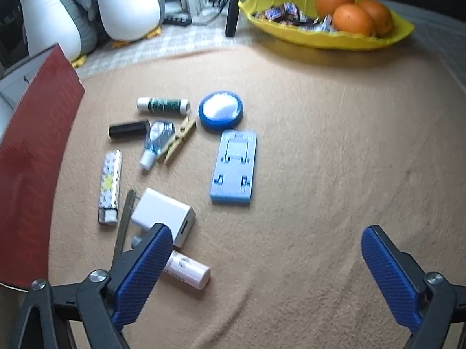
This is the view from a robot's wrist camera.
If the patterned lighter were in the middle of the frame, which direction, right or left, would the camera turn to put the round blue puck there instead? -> right
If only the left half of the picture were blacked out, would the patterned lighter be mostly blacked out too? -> yes
